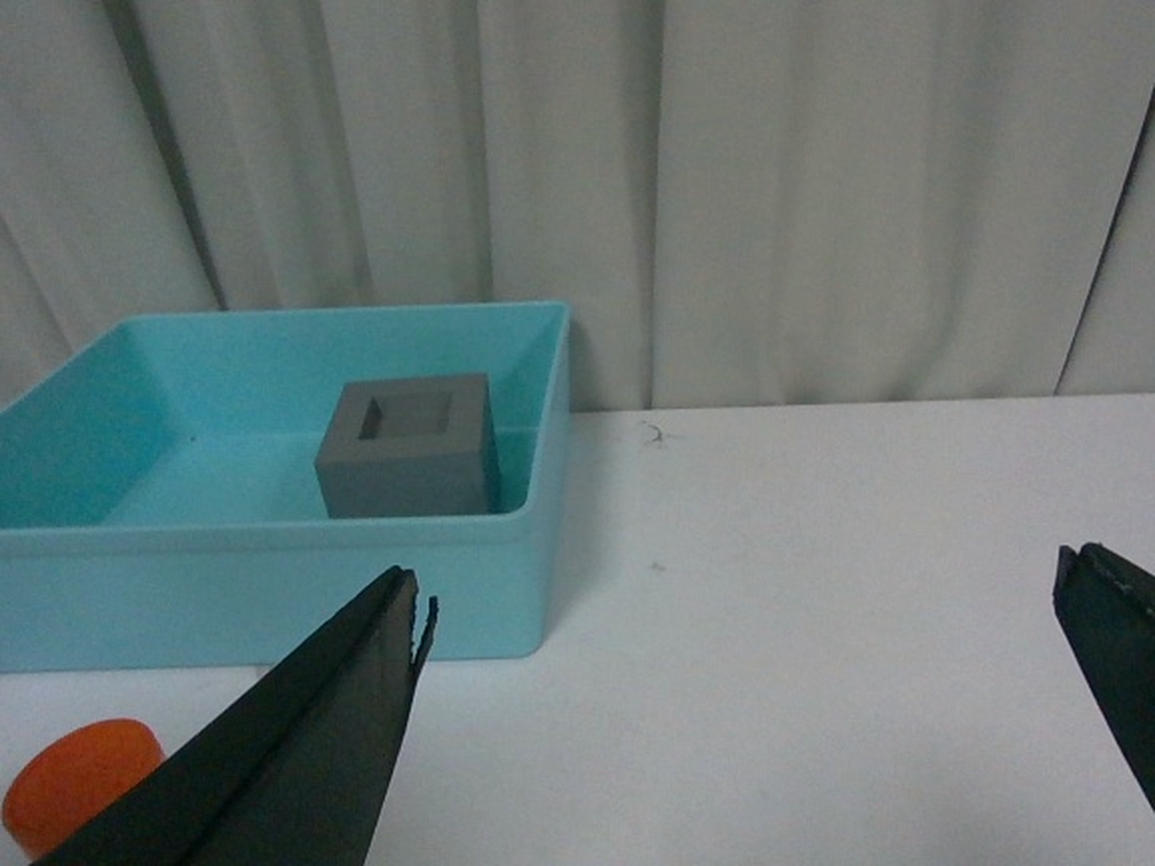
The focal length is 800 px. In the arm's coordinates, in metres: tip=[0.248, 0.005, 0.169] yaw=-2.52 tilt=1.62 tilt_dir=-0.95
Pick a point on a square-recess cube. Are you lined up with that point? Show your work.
Square-recess cube: pixel (408, 450)
Going straight down, the gripper lands: below the image
Gap right in the image ≈ -0.143 m
Gap up in the image ≈ 0.295 m
Image right, in the arm's axes = (cos(yaw), sin(yaw)) = (cos(-2.52), sin(-2.52)) = (-0.813, -0.582)
Image up, in the arm's axes = (-sin(yaw), cos(yaw)) = (0.582, -0.813)
Move = gap right × image right + gap up × image up = -0.143 × (-0.813, -0.582) + 0.295 × (0.582, -0.813) = (0.288, -0.157) m
Target = tip + move = (0.248, 0.005) + (0.288, -0.157) = (0.536, -0.152) m
Length of the move = √(0.288² + (-0.157)²) = 0.328 m
Lined up (within 0.02 m)? 0.328 ≥ 0.02, so no
